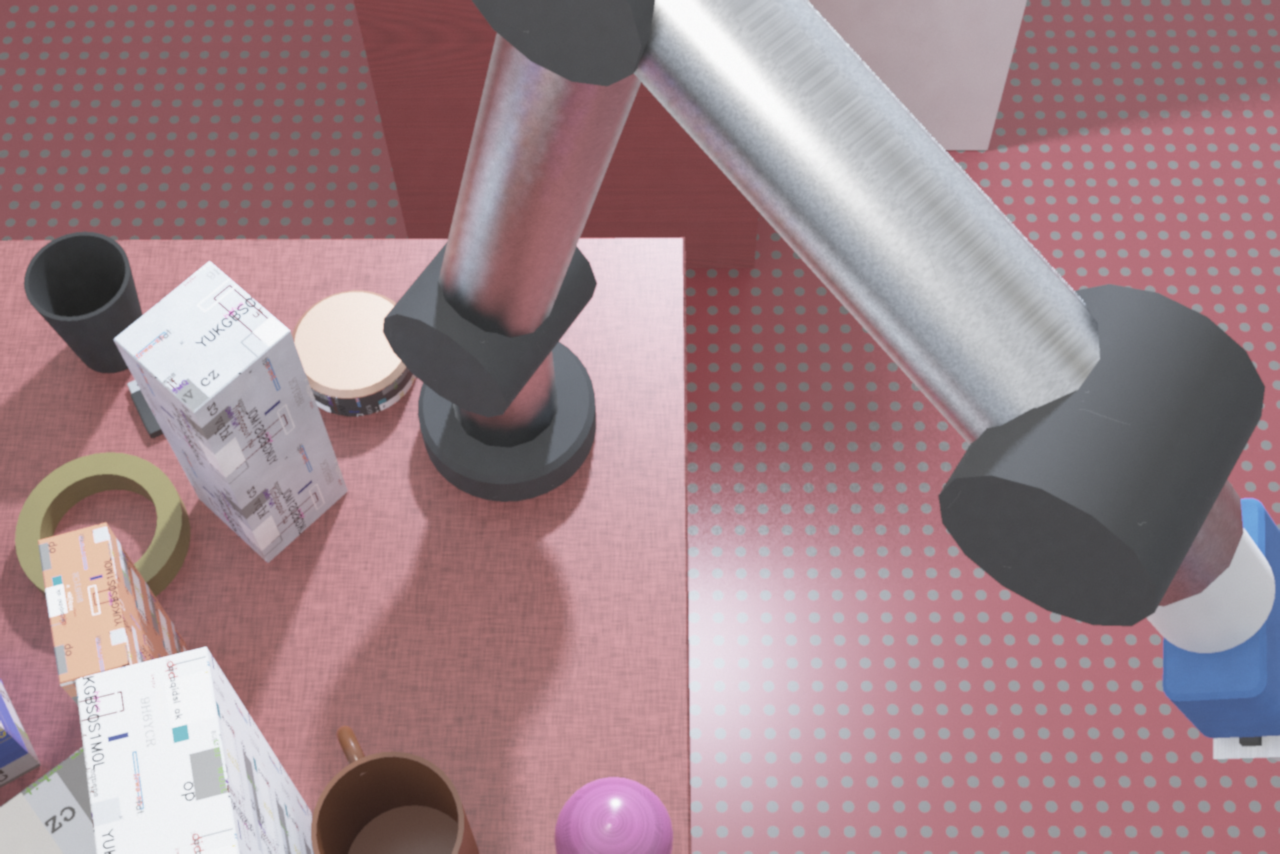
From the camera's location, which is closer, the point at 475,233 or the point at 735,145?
the point at 735,145

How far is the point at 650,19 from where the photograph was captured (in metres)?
0.684

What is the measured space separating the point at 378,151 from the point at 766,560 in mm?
786

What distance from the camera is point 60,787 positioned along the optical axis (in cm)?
99.7

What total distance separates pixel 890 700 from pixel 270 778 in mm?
1193

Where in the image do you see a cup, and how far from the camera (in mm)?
[83,289], 1230 mm

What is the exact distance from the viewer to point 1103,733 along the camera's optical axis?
6.612 ft

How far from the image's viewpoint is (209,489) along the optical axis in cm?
113.5

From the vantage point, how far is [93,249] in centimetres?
120.1

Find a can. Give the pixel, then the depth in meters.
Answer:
(350, 354), 1.205 meters

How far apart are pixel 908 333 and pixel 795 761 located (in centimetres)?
139.0

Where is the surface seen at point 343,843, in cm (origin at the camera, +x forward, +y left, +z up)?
(106.0, 17.6, -24.8)

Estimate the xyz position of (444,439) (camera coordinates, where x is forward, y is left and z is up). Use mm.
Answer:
(1174, 129, -8)

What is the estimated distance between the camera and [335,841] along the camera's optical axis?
1.040m

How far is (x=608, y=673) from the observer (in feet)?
3.719

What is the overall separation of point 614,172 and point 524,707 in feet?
3.649

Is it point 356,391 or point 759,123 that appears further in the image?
point 356,391

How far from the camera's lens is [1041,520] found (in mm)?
657

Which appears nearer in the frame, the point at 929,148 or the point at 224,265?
the point at 929,148
